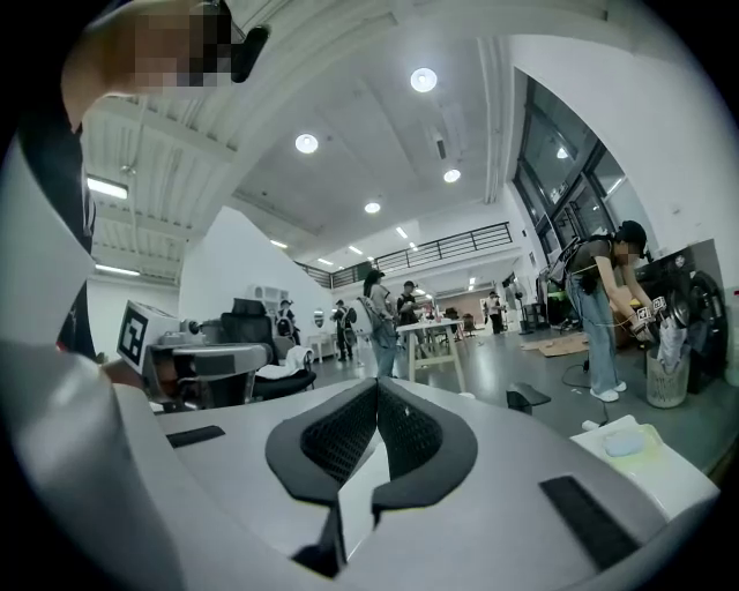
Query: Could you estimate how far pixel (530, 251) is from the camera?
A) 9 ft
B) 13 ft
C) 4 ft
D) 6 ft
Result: B
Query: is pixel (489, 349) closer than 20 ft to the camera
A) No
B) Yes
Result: B
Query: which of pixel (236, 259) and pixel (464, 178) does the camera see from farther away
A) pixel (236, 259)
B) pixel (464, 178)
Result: B
